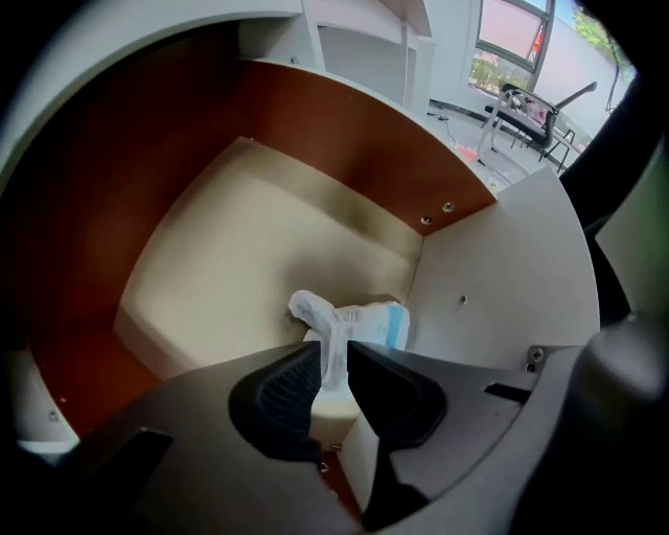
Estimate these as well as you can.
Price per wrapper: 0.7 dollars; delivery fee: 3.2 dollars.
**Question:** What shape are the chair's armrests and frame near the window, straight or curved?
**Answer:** Mostly curved

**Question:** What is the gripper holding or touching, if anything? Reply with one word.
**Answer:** Packet

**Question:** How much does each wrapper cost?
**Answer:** 0.7 dollars

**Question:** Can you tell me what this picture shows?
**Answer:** A wide-angle view from behind a dark two-fingered gripper reaching into an open reddish-brown and white compartment, with a chair and a window in the background.

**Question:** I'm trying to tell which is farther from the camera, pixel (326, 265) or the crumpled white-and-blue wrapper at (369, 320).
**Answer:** pixel (326, 265)

